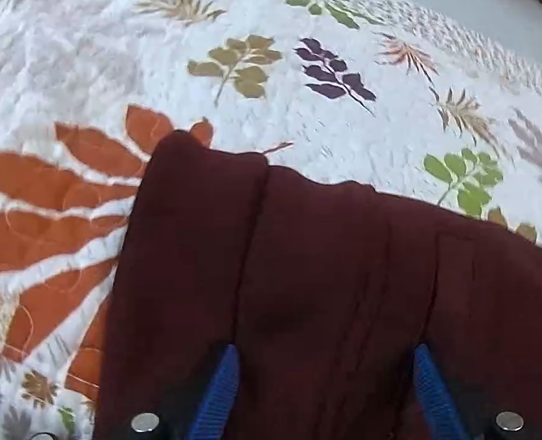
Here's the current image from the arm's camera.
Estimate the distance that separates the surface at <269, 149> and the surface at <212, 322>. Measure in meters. 0.101 meters.
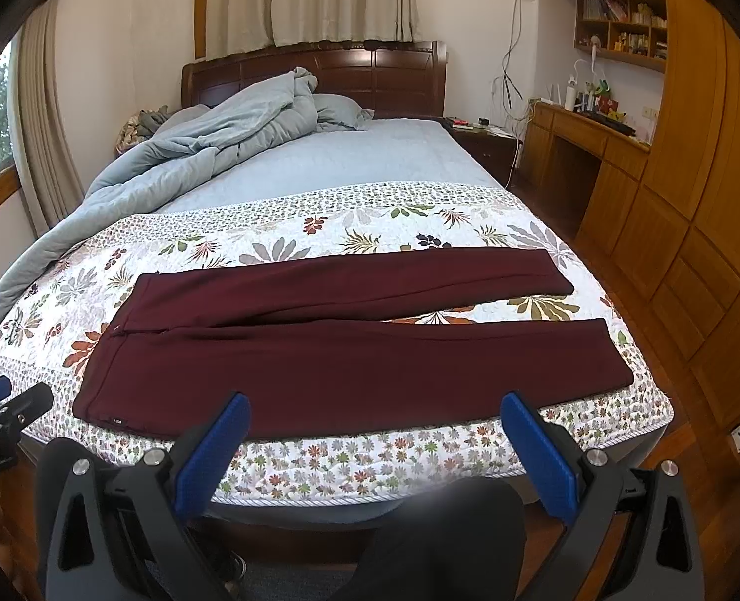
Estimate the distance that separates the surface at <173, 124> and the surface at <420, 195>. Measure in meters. 1.502 meters.
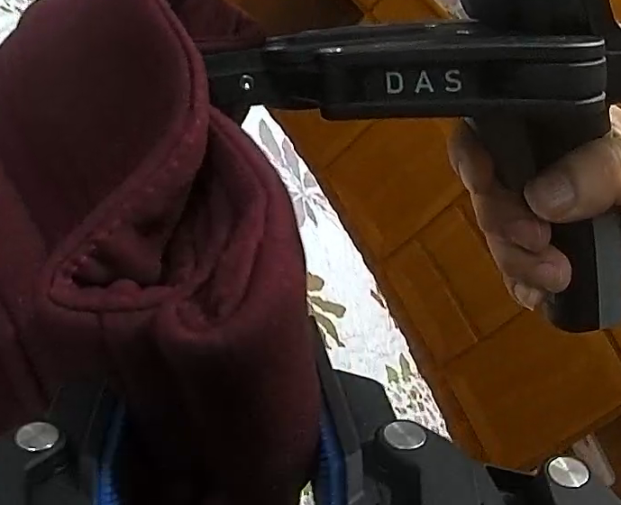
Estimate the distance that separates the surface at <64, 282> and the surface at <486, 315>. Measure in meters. 1.521 meters.
